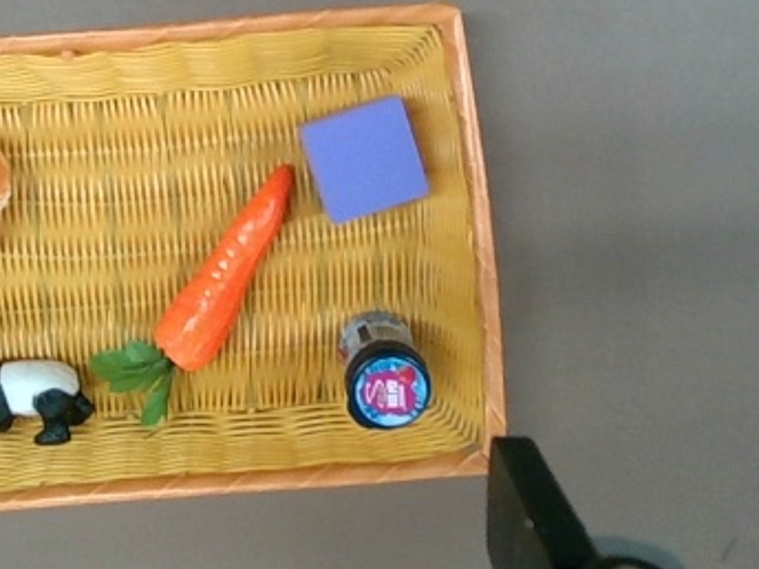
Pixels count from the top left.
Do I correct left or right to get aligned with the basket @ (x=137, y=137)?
Left, no doubt.

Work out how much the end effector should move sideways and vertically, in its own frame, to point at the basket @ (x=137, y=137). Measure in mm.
Go 89 millimeters left and 44 millimeters up.

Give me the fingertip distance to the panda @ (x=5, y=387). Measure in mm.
414 millimeters, roughly.

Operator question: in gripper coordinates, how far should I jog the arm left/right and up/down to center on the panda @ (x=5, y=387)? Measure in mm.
It's 169 millimeters left and 110 millimeters down.

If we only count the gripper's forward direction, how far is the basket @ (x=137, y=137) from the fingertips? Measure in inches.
15.6 inches more.

